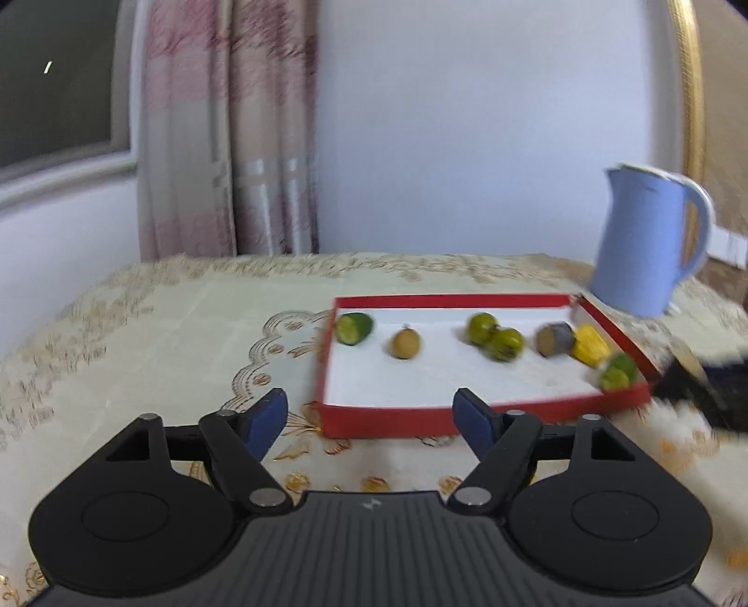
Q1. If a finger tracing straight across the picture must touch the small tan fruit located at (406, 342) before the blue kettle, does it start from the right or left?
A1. Left

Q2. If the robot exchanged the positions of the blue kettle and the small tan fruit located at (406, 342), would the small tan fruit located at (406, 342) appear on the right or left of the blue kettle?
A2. Right

